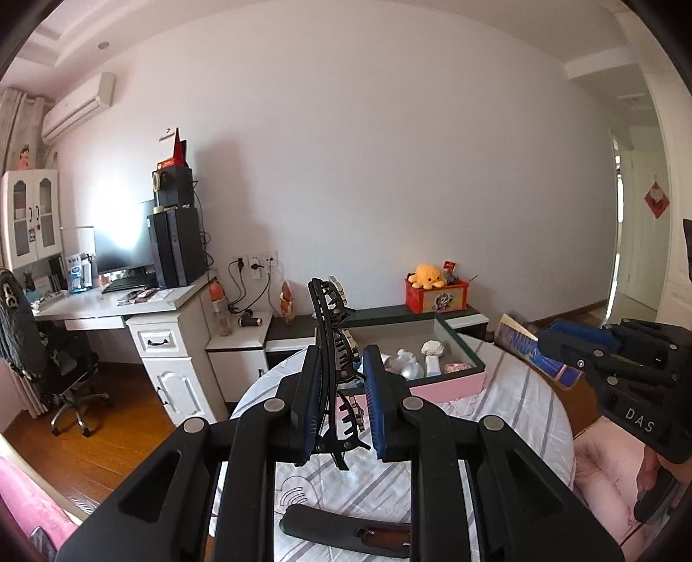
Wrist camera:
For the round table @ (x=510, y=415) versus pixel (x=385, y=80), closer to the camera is the round table @ (x=510, y=415).
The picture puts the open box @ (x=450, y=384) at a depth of thirty-seven centimetres.
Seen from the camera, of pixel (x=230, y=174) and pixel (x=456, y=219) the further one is pixel (x=456, y=219).
